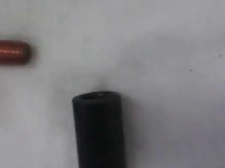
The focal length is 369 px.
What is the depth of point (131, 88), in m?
0.137
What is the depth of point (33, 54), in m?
0.141
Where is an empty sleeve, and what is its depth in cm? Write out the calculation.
Location: (100, 142)
Edge pixels: (76, 145), (125, 140)
Span in the image = sqrt((125 - 76)^2 + (145 - 140)^2) = 49 px
Physical span: about 1.7 cm
Depth = focal length * physical span / span in the image = 369 * 1.7 / 49 = 12.8 cm
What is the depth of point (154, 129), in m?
0.139
